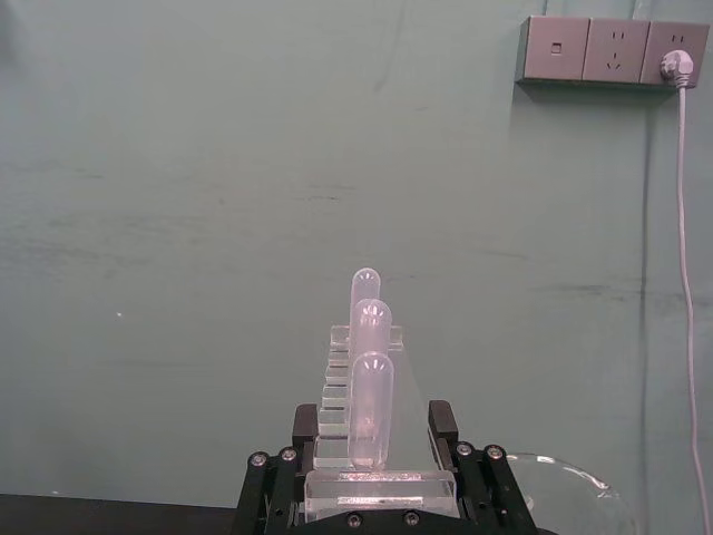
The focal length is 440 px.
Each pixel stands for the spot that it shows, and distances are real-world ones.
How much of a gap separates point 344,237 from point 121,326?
1.358 feet

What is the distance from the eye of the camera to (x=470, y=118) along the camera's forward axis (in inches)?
26.47

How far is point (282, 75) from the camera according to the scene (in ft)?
2.184

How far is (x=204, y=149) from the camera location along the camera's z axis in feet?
2.252

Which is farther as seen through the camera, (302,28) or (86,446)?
(86,446)

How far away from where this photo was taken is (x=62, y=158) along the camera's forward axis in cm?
69.7

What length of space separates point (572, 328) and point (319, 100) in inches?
21.15

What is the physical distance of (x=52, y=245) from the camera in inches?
28.53

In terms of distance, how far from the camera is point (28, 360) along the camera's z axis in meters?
0.763

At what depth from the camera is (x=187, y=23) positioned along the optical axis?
2.154 ft

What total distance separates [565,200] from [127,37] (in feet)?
2.360

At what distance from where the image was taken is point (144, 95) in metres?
0.675

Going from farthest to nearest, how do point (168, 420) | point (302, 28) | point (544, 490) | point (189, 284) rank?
point (168, 420) > point (189, 284) > point (302, 28) > point (544, 490)

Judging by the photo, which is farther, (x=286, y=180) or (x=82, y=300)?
(x=82, y=300)

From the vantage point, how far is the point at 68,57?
66.9cm

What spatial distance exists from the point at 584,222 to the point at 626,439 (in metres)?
0.382

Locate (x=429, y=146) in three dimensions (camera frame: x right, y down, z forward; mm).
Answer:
(116, -190, 679)

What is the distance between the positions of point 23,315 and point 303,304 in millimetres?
486

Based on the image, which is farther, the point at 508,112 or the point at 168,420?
the point at 168,420

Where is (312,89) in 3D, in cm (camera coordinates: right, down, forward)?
(-6.4, -27.4, 66.8)

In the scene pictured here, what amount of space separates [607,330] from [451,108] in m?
0.430

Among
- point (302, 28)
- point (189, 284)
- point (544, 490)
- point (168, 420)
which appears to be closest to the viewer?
point (544, 490)

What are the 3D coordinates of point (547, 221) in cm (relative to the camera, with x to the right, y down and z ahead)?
(30.4, -7.5, 68.9)
